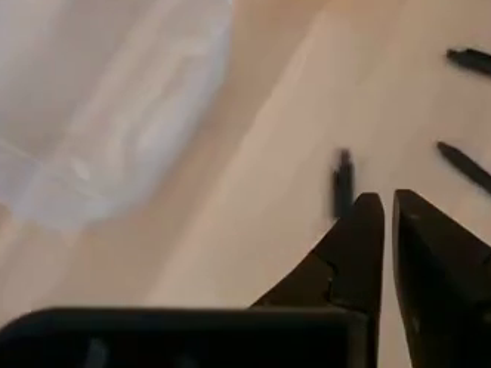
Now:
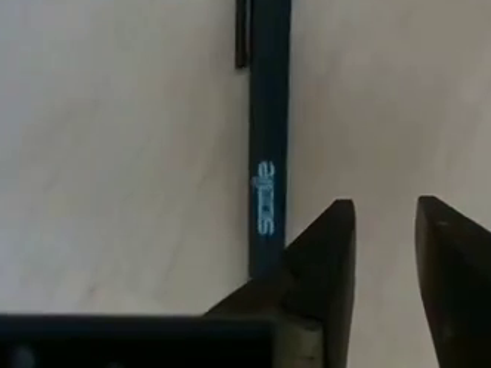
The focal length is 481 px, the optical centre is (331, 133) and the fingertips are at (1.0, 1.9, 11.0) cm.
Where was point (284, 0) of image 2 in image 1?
[351, 189]
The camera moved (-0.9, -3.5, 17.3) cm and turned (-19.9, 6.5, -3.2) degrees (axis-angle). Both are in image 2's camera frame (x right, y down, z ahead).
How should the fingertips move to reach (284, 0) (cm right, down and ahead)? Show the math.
Match in image 1: (351, 189)
Lens distortion: small, but the point shifts too little to triangulate reliably
Estimated depth: about 12.2 cm
Right of the camera = (x - centre x) * depth / focal length = (284 - 331) * 12.2 / 481 = -1.2 cm
Down from the camera = (y - centre y) * depth / focal length = (0 - 133) * 12.2 / 481 = -3.4 cm
Offset = (right, down, depth) - fingertips = (-1.2, -3.4, 12.2) - (1.0, 1.9, 11.0) = (-2.2, -5.3, 1.2) cm
Would the fingertips close on that exact spot? no
